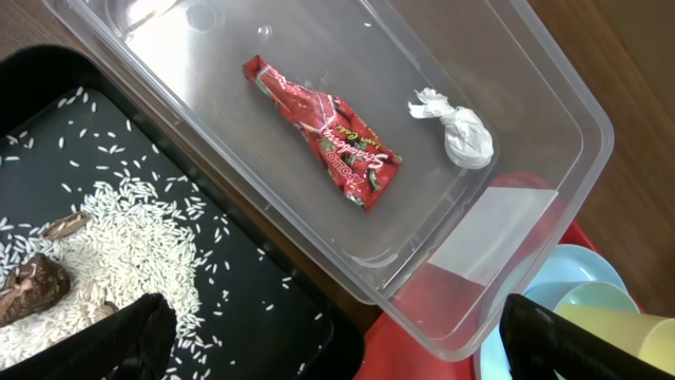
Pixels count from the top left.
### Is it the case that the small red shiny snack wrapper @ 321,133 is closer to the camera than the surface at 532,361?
no

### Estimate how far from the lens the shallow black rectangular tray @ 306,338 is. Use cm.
25 centimeters from the camera.

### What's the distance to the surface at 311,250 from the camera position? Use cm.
Its depth is about 26 centimeters.

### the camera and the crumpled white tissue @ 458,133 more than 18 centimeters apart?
yes

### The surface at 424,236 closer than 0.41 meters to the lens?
yes

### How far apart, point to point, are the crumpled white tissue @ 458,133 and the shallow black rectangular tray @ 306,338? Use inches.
Roughly 8 inches in a straight line.

